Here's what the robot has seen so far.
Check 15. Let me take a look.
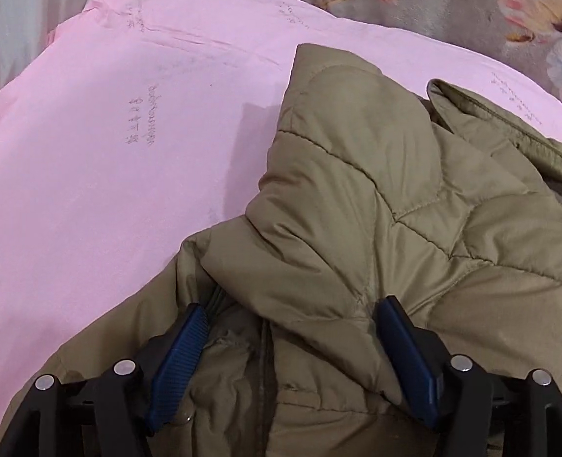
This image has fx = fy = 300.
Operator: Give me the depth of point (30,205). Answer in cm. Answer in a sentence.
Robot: In this image, the depth of point (30,205) is roughly 15.9 cm.
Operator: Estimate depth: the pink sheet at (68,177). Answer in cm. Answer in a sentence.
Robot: The pink sheet at (68,177) is at a depth of 17.8 cm.
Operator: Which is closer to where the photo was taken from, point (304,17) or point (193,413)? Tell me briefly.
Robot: Depth-wise, of point (304,17) and point (193,413), the nearer is point (193,413).
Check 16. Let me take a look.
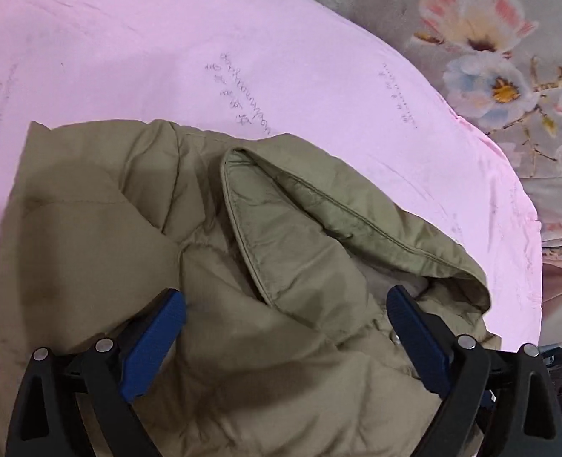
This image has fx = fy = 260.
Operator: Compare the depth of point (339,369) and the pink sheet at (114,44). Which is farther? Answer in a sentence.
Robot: Looking at point (339,369) and the pink sheet at (114,44), the one further back is the pink sheet at (114,44).
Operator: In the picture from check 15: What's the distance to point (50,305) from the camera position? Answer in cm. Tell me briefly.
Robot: Point (50,305) has a depth from the camera of 12.0 cm.
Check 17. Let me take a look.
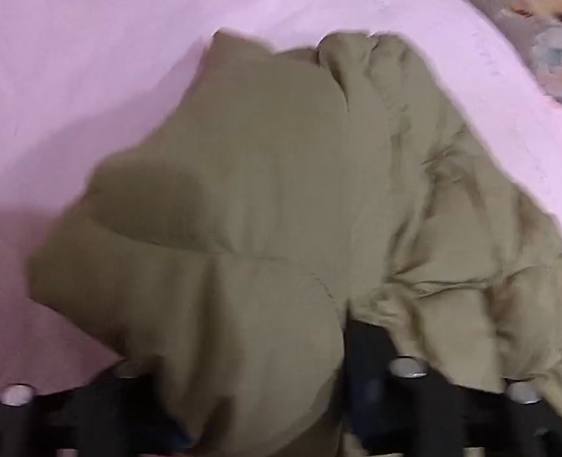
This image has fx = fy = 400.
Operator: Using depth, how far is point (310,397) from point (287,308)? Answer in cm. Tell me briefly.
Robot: The distance of point (310,397) from point (287,308) is about 2.2 cm.
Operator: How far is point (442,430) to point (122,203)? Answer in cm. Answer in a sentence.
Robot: Taking depth into account, point (442,430) and point (122,203) are 8.7 cm apart.
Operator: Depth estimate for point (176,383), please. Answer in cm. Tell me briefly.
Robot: The range from the camera to point (176,383) is 7.8 cm.
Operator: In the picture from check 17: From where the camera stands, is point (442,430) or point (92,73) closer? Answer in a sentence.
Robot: The nearer to the camera, of point (442,430) and point (92,73), is point (442,430).
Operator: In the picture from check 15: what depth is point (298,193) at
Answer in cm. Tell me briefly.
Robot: Measured from the camera, point (298,193) is 11.6 cm away.
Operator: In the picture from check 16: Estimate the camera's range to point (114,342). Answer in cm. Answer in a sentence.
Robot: Relative to the camera, point (114,342) sits at a depth of 6.5 cm.
